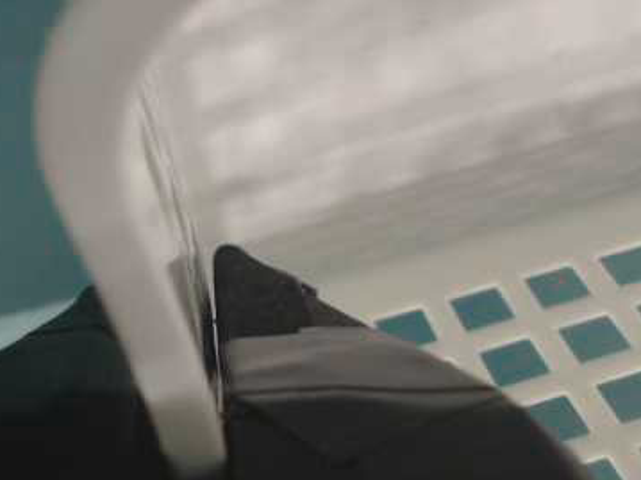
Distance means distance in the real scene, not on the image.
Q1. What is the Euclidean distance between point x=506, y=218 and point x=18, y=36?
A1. 11.1 cm

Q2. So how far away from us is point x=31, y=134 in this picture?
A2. 23.0 cm

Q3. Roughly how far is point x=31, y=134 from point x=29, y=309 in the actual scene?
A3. 4.2 cm

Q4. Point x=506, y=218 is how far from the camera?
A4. 25.2 cm

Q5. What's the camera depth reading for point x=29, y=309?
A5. 24.9 cm

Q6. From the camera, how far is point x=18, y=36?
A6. 21.9 cm

